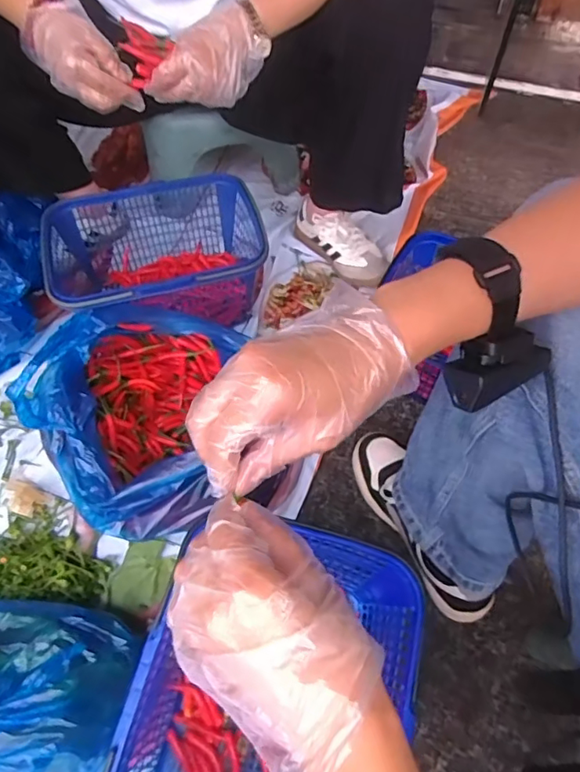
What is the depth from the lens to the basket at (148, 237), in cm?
87.9
